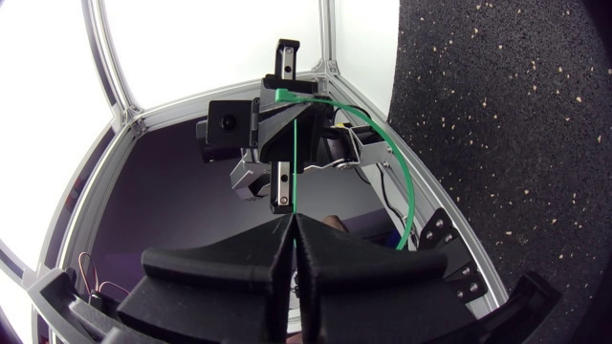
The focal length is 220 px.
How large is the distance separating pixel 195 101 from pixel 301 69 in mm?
384

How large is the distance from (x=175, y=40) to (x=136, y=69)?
17.9 centimetres

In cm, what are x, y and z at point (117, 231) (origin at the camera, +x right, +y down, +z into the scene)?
(-156.2, 61.3, 132.8)

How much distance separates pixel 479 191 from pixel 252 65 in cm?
70.3

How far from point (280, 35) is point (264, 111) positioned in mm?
588

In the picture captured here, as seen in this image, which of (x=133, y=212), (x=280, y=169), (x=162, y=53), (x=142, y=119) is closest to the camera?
(x=280, y=169)

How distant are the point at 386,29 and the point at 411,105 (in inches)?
6.67

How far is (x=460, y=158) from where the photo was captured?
0.245 meters

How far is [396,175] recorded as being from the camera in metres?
0.402

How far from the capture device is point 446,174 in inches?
11.10

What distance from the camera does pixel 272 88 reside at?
0.167m

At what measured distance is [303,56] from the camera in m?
0.686

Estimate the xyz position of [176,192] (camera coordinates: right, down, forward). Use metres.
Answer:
(-0.978, 0.254, 1.559)

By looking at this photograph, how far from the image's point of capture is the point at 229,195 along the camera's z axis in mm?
1568

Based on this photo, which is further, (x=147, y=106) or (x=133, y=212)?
(x=133, y=212)

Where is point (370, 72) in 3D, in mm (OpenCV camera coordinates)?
(178, -216, 475)

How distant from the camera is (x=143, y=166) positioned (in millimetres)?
1698

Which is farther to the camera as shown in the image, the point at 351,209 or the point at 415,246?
the point at 351,209

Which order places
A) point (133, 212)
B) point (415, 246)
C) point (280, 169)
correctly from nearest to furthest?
1. point (280, 169)
2. point (415, 246)
3. point (133, 212)

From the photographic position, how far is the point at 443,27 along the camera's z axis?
20.4cm

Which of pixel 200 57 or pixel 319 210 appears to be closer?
pixel 200 57

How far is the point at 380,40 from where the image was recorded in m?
0.389

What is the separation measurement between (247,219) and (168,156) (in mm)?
1029
